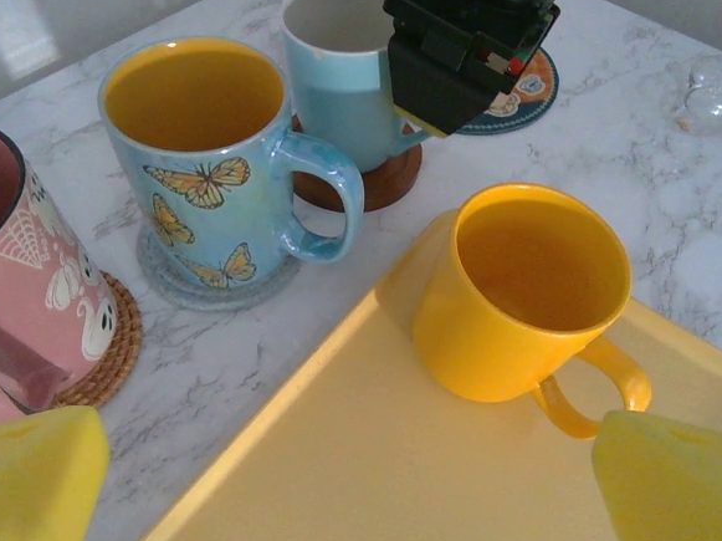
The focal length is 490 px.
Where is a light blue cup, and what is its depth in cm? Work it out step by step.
Location: (195, 108)
Opposite edges: (202, 38), (269, 291)
Apparent span = √((269 − 202)² + (291 − 38)²) = 262 px
Physical span ≈ 14.4 cm
Distance = focal length × physical span / apparent span = 490 × 14.4 / 262 = 26.9 cm
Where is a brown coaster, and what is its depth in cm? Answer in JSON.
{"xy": [389, 180], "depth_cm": 35.3}
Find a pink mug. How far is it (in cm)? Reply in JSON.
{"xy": [32, 310], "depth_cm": 20.2}
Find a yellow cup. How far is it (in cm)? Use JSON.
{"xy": [530, 282], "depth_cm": 27.8}
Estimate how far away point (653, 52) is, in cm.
47.8
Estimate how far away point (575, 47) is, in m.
0.474
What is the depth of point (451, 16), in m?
0.203
